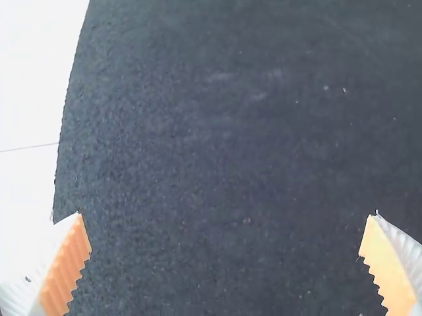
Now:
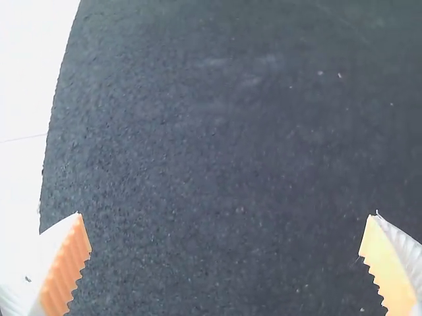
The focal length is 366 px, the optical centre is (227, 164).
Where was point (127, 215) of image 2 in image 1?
[139, 225]
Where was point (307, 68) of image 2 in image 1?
[312, 82]
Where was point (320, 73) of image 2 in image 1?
[326, 88]
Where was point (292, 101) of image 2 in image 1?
[297, 116]
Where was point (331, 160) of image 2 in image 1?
[334, 173]
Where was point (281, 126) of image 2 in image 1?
[286, 140]
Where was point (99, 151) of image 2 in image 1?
[110, 162]
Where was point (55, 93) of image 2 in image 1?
[64, 103]
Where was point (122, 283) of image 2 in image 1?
[134, 289]
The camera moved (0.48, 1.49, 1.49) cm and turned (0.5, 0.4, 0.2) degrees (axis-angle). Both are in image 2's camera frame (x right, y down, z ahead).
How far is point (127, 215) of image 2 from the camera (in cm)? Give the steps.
Match in image 1: (139, 225)
Lens distortion: too large to triangulate
Depth by eye: about 31.1 cm
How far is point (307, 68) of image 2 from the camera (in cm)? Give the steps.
Match in image 1: (312, 82)
Lens distortion: too large to triangulate
Depth by eye: about 34.7 cm
